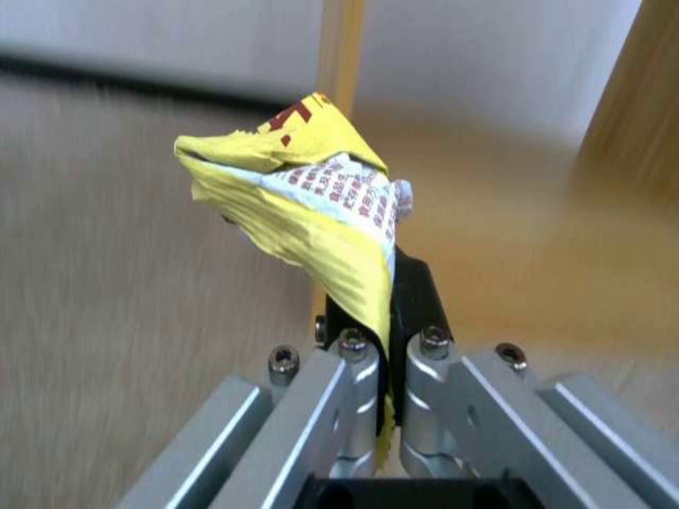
Taking pixel (128, 481) as the reference, pixel (38, 375) is farther away by 43 mm.
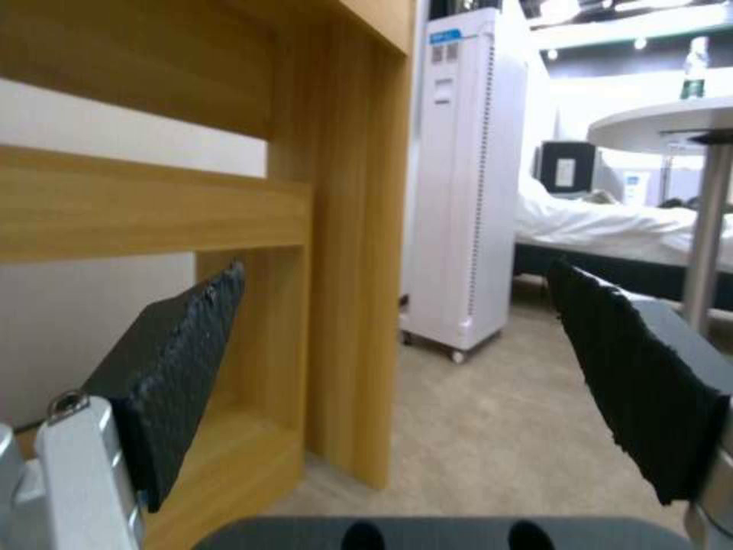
Taking the desk leg at (359, 267) as the reference, pixel (649, 48) is farther away by 4018 mm.
